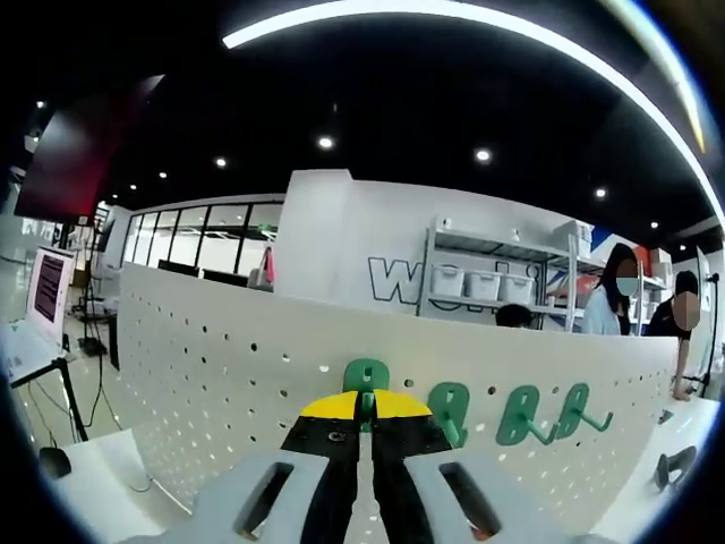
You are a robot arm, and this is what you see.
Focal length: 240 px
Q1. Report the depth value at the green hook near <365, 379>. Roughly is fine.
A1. Roughly 13 cm.

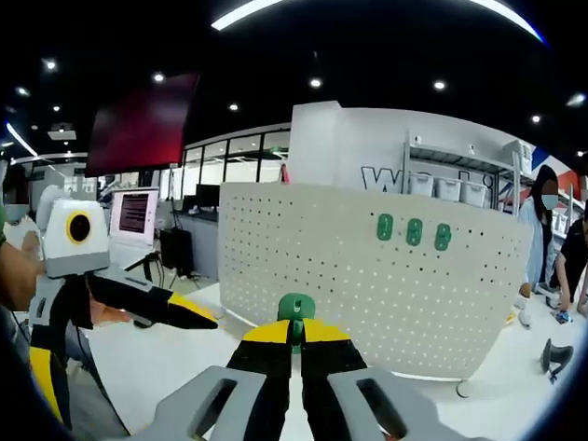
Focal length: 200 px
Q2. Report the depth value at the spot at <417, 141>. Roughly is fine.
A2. Roughly 169 cm.

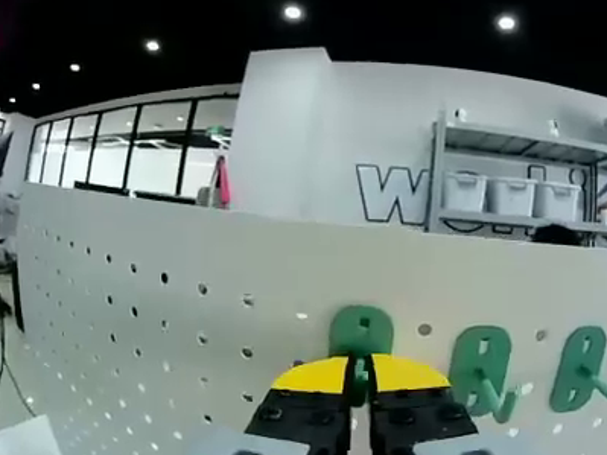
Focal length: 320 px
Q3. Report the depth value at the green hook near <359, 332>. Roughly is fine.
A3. Roughly 12 cm.

